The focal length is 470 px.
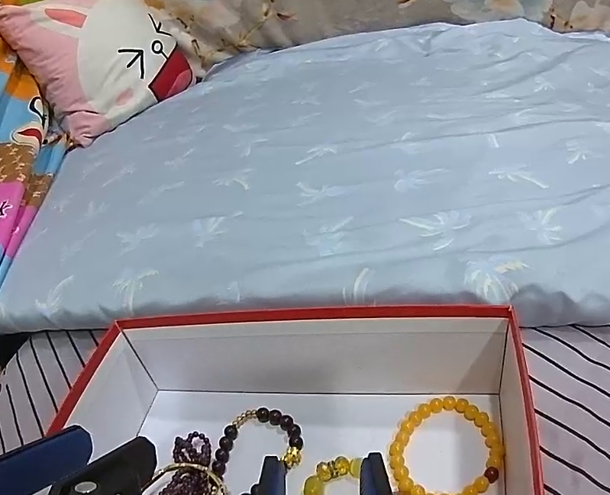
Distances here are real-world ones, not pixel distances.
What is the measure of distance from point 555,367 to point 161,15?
104.0cm

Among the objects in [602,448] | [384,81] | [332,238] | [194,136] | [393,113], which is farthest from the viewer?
[384,81]

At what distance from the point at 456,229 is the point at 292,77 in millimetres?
588

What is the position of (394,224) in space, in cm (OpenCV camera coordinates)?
(6.6, -1.8, 34.8)

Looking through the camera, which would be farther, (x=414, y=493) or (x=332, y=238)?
(x=332, y=238)

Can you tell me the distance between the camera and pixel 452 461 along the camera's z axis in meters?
0.214

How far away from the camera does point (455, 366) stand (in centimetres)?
23.9

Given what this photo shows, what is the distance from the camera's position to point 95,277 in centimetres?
38.0

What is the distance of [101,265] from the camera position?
1.297 ft

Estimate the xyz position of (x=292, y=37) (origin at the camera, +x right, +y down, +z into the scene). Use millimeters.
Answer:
(-29, -475, 987)

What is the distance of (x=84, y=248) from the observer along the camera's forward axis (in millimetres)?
432

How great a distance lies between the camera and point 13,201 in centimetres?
51.7

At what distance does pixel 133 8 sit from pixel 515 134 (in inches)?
32.36

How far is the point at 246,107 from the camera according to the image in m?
0.706

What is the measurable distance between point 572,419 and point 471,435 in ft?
0.193

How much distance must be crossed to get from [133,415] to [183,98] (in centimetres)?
72.0

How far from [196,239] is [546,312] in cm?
27.3

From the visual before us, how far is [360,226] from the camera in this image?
357 mm

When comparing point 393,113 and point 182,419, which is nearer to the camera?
point 182,419

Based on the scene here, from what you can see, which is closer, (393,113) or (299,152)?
(299,152)

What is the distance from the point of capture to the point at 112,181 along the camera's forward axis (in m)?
0.568

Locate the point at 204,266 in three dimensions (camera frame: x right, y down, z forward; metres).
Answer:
(-0.075, 0.013, 0.352)

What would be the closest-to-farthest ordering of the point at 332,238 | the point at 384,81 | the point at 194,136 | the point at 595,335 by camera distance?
the point at 595,335 < the point at 332,238 < the point at 194,136 < the point at 384,81
